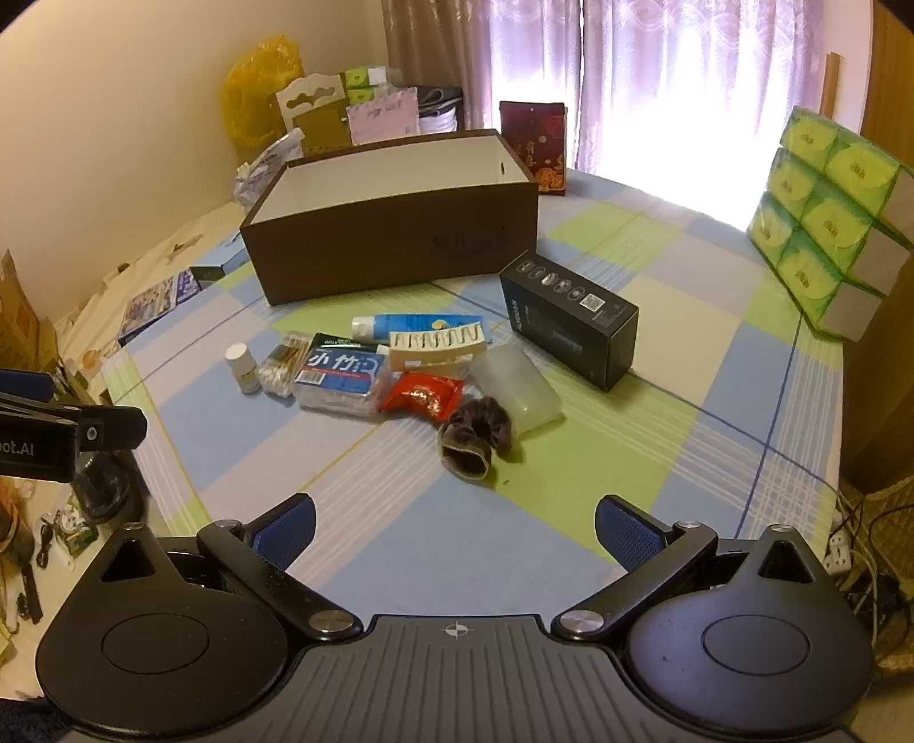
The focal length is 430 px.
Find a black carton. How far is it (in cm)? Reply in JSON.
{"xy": [572, 320], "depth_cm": 34.3}
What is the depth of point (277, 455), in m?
0.350
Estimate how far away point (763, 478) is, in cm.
29.5
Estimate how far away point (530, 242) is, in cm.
48.1
